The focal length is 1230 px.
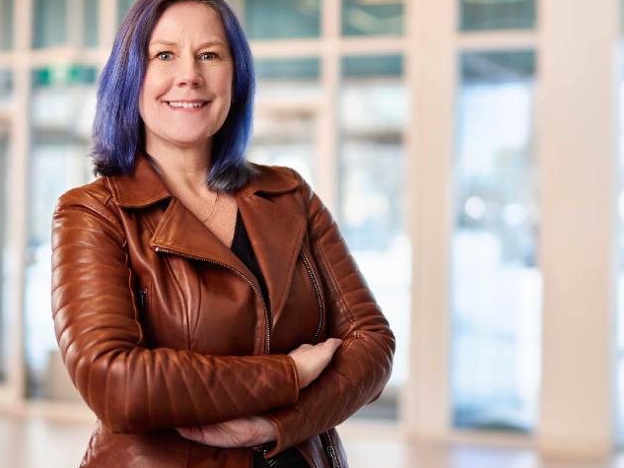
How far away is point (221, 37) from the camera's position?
6.59 ft

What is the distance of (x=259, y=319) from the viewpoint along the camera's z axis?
1898mm

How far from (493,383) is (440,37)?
2848mm

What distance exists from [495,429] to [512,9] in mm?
3389

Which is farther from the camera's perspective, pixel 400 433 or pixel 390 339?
pixel 400 433

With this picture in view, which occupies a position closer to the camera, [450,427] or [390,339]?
[390,339]

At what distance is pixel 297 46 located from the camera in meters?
10.5

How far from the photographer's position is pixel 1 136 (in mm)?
11575

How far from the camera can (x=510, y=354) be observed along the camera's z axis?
10.0 metres

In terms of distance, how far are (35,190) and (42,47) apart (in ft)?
4.44

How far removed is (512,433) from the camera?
9.93 metres

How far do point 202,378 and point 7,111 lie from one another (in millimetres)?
10264

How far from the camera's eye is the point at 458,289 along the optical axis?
33.3 ft

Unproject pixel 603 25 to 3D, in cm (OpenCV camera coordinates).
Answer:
(225, -162, 959)

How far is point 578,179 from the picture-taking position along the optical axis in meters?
9.66

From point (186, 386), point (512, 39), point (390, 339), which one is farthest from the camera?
point (512, 39)

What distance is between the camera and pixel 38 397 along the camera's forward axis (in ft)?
37.3

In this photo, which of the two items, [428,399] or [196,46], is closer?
[196,46]

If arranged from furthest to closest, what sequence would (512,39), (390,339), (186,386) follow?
(512,39) → (390,339) → (186,386)

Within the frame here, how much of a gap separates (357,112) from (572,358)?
2683mm

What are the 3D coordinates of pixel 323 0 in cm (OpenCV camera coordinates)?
(10, -199, 1046)

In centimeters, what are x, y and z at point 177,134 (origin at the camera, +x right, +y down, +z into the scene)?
(-22, -16, 197)

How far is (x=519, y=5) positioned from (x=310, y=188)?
8165 millimetres
